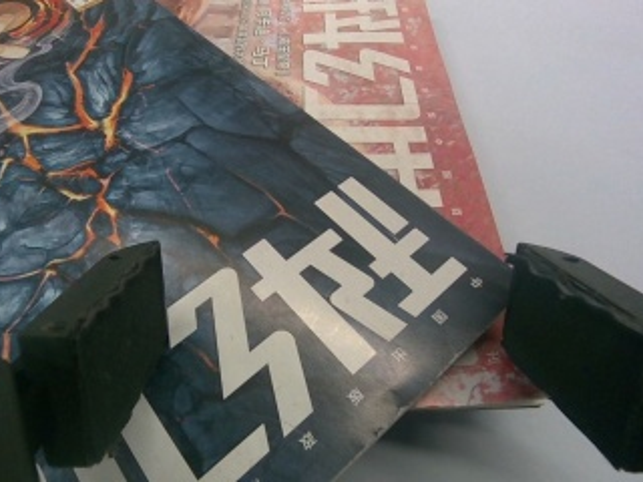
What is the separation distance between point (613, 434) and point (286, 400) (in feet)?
0.185

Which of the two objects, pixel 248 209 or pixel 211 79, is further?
pixel 211 79

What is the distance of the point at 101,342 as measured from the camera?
62mm

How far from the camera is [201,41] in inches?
6.37

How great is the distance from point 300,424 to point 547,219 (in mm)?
116

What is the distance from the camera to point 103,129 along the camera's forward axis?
136 millimetres

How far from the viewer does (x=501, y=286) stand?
0.346ft

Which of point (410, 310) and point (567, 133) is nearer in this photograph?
point (410, 310)

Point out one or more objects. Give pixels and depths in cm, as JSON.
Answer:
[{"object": "red magazine", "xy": [374, 91], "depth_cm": 15.8}, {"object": "blue magazine", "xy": [171, 201], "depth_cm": 12.0}]

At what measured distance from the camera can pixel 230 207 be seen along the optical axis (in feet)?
0.388

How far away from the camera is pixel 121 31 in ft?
0.547

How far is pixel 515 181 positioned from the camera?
16.6 centimetres

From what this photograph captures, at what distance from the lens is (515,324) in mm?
86

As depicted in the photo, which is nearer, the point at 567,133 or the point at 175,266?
the point at 175,266

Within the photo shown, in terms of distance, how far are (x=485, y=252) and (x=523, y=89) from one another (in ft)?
0.385

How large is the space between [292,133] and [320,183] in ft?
0.073

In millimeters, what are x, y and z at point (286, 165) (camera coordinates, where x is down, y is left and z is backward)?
(-22, 10, -127)

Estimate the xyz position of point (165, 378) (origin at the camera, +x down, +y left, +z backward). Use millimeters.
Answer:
(30, 34, -93)
